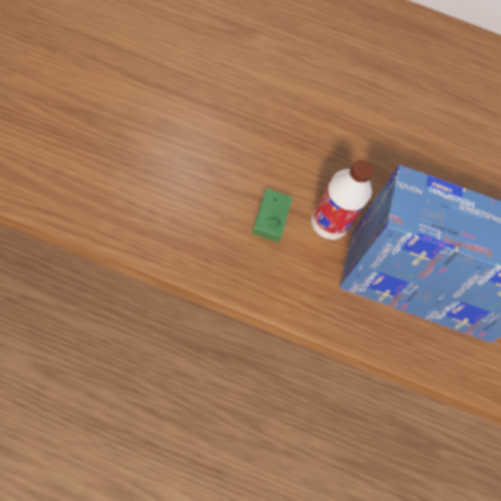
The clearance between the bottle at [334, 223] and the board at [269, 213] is 0.04 metres.
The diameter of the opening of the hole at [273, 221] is 0.02 metres.
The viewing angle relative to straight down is 31°.
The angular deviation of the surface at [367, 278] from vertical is 0°.
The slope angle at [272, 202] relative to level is 1°.
